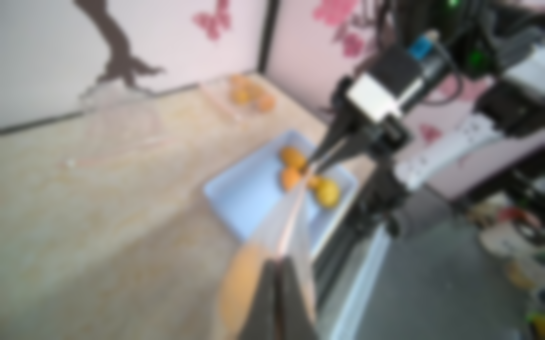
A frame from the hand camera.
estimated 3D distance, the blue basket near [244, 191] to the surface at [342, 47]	0.63 meters
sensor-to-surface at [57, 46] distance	0.46 meters
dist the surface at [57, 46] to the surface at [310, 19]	0.79 meters
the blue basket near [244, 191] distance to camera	0.52 meters
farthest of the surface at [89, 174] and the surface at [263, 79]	the surface at [263, 79]
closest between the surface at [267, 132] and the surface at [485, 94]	the surface at [485, 94]
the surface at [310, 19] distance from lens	0.77 meters
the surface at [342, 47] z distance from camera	0.73 meters
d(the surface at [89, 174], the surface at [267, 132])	0.49 meters
